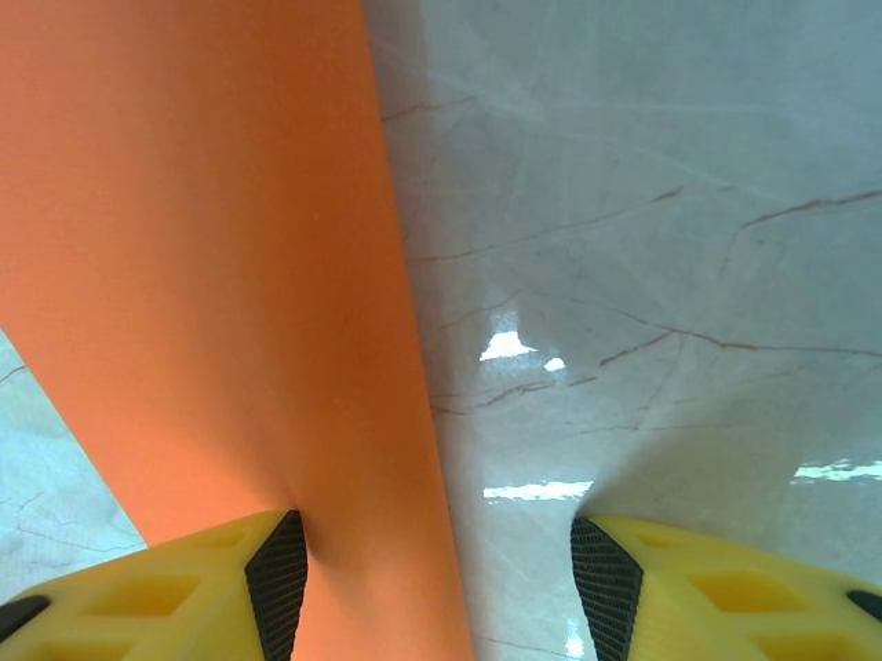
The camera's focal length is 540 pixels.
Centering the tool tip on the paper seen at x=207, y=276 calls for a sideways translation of 34 mm left.
